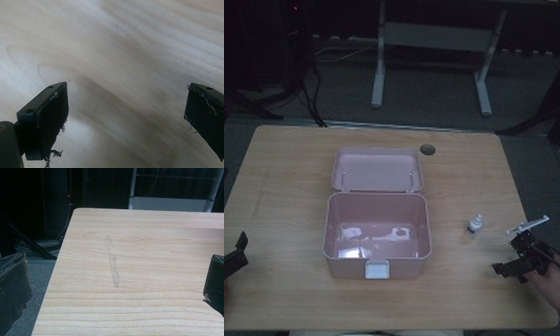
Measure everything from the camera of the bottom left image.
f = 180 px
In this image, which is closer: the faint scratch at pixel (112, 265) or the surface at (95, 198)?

It looks like the faint scratch at pixel (112, 265) is nearer.

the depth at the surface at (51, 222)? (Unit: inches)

It's roughly 54.6 inches from the lens.

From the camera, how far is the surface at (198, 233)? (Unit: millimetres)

376 millimetres or so.

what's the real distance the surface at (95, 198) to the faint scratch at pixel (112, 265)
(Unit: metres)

1.188 metres or so.

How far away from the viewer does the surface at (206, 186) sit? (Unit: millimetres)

It's 1395 millimetres away.

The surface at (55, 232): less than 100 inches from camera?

Yes.

